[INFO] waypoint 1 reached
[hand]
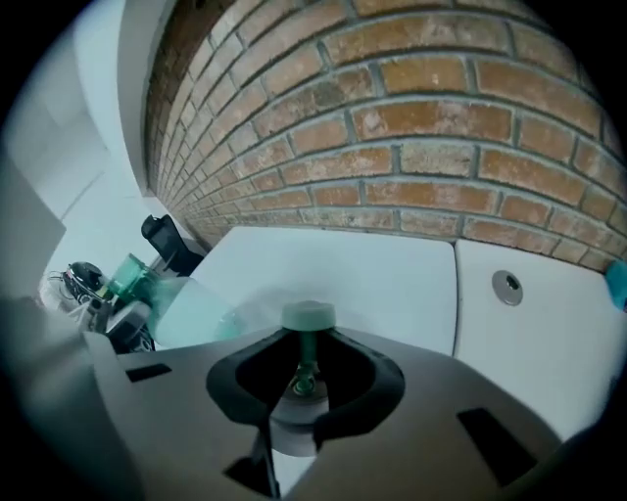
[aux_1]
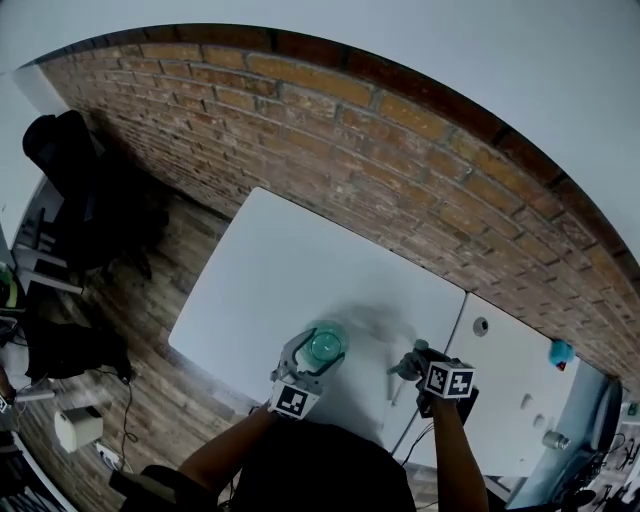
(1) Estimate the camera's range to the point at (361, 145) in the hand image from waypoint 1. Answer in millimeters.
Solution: 198 millimetres.
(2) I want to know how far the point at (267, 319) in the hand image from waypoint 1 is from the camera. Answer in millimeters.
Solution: 282 millimetres.
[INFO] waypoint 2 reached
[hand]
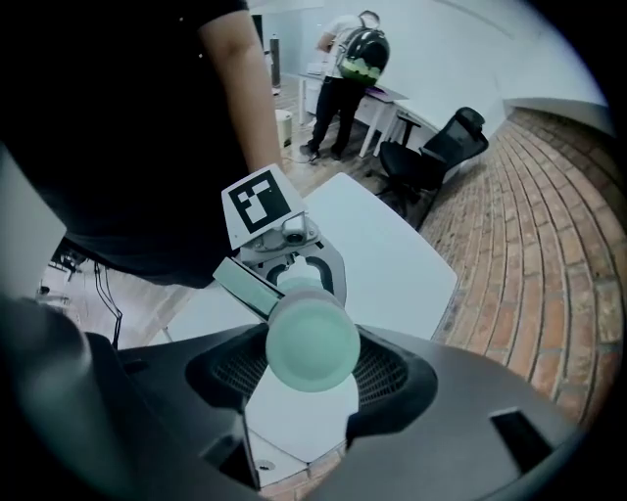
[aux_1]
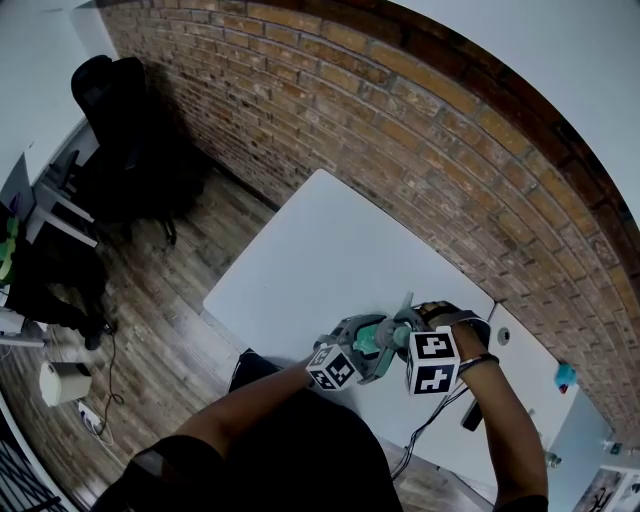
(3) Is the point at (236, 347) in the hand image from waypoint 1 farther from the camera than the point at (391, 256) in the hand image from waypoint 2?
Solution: No.
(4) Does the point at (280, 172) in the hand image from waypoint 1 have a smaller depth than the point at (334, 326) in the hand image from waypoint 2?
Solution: No.
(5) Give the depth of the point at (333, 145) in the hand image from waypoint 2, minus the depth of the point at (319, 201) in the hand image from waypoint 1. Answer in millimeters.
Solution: 1199 millimetres.
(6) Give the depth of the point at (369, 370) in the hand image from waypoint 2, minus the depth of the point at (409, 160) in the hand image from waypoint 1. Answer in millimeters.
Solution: -112 millimetres.
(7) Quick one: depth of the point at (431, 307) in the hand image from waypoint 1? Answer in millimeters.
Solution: 184 millimetres.
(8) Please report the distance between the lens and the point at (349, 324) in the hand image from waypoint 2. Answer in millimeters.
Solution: 61 millimetres.
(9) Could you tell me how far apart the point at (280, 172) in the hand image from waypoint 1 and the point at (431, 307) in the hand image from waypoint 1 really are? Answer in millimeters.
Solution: 400 millimetres.
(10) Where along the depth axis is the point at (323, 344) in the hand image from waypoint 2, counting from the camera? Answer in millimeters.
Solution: 61 millimetres.
